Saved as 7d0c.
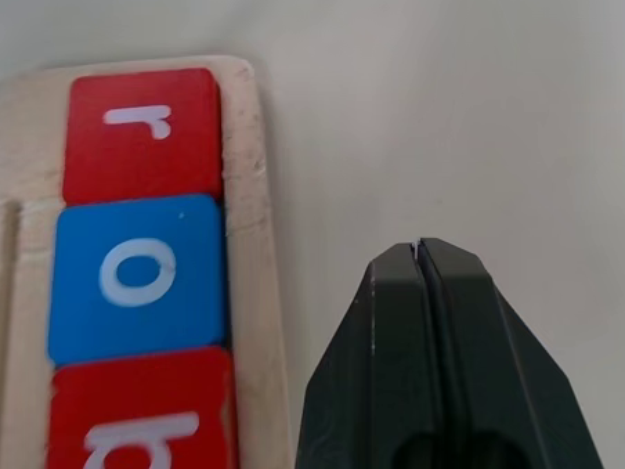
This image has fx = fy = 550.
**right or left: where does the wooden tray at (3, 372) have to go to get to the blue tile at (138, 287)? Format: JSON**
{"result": "right"}

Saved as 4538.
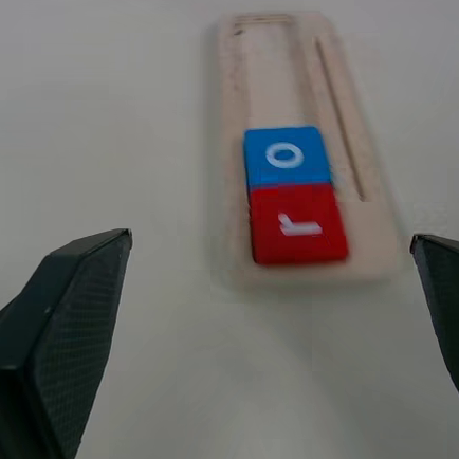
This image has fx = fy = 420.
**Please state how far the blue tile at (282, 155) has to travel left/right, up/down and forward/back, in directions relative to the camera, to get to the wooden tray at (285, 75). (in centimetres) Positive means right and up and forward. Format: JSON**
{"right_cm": 0.5, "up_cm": 4.6, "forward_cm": 4.6}

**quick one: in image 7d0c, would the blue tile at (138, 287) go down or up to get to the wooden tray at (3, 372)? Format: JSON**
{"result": "down"}

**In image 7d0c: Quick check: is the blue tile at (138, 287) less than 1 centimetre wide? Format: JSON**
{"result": false}

